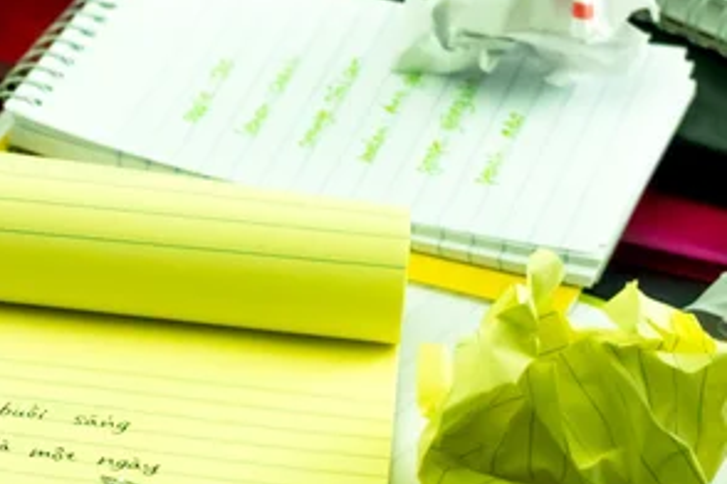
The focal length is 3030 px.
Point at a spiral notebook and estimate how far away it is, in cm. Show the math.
Position in the image: (344, 109)
Opposite edges: (38, 50), (646, 174)
Size in pixels = √((646 - 38)² + (174 - 50)²) = 621 px
True size ≈ 13.6 cm
Depth = focal length · true size / size in pixels = 3030 · 13.6 / 621 = 66.4 cm
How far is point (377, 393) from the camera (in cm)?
57.0
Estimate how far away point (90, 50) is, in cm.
68.1
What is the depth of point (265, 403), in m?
0.566
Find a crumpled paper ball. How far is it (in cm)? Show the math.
Position in the image: (569, 428)
Opposite edges: (419, 470), (725, 388)
Size in pixels = √((725 - 419)² + (470 - 388)²) = 317 px
True size ≈ 5.6 cm
Depth = focal length · true size / size in pixels = 3030 · 5.6 / 317 = 53.5 cm
